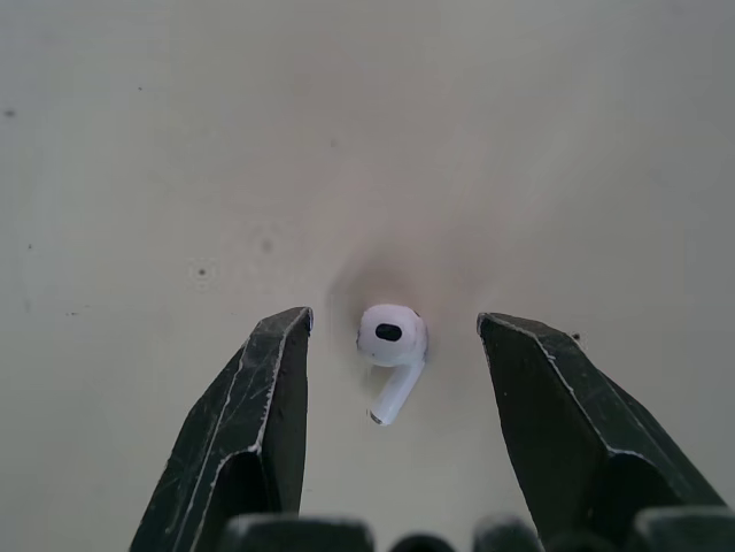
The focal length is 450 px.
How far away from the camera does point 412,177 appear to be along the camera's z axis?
0.113m

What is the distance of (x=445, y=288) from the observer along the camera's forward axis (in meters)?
0.115

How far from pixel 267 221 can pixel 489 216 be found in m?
0.058

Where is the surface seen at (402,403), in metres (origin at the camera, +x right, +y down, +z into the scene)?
(0.007, 0.032, 0.114)

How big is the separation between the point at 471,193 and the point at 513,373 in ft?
0.155

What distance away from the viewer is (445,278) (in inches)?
4.53

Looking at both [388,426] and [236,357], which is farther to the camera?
[388,426]

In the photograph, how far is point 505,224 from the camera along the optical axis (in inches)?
4.40

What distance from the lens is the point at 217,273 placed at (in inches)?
4.87

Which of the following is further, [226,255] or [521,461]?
[226,255]

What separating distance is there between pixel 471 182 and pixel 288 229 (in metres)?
0.049

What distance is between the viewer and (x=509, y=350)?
88mm

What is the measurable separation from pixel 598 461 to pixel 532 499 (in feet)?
0.067

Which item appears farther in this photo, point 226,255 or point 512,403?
point 226,255

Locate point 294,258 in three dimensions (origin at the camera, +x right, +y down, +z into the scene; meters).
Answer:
(-0.021, -0.005, 0.120)

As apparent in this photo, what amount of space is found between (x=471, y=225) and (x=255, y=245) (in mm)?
57

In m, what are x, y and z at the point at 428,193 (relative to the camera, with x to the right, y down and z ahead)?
(0.014, -0.021, 0.113)

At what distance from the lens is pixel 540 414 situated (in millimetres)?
75

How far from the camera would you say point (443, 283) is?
115 mm

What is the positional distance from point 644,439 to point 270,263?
0.092m

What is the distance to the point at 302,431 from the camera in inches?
3.18
